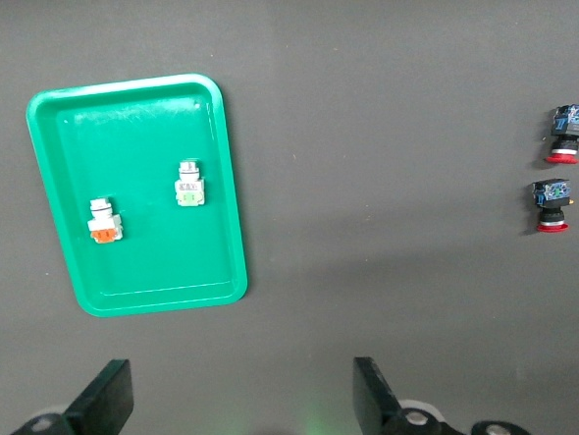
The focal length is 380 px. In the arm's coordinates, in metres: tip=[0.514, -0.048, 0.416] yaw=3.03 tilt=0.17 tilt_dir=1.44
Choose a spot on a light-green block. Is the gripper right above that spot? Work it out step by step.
Light-green block: pixel (188, 183)
Where the gripper would land: (261, 210)
Offset right in the image: about -0.099 m
Offset up in the image: about 0.046 m
Image right, in the arm's axes = (cos(yaw), sin(yaw)) = (cos(3.03), sin(3.03)) = (-0.994, 0.111)
Image up, in the arm's axes = (-sin(yaw), cos(yaw)) = (-0.111, -0.994)
Move = offset right * image right + offset up * image up = -0.099 * (-0.994, 0.111) + 0.046 * (-0.111, -0.994) = (0.093, -0.057) m
Target = tip + move = (0.514, -0.048) + (0.093, -0.057) = (0.607, -0.105) m
Length of the move = sqrt(0.093^2 + (-0.057)^2) = 0.109 m
Lined up (within 0.02 m)? 0.109 >= 0.02, so no
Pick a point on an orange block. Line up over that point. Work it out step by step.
Orange block: pixel (103, 221)
Where the gripper would land: (261, 210)
Offset right in the image: about -0.225 m
Offset up in the image: about -0.005 m
Image right, in the arm's axes = (cos(yaw), sin(yaw)) = (cos(3.03), sin(3.03)) = (-0.994, 0.111)
Image up, in the arm's axes = (-sin(yaw), cos(yaw)) = (-0.111, -0.994)
Move = offset right * image right + offset up * image up = -0.225 * (-0.994, 0.111) + (-0.005) * (-0.111, -0.994) = (0.224, -0.020) m
Target = tip + move = (0.514, -0.048) + (0.224, -0.020) = (0.738, -0.068) m
Length of the move = sqrt(0.224^2 + (-0.020)^2) = 0.225 m
Lined up before the move (within 0.02 m)? 0.225 >= 0.02, so no
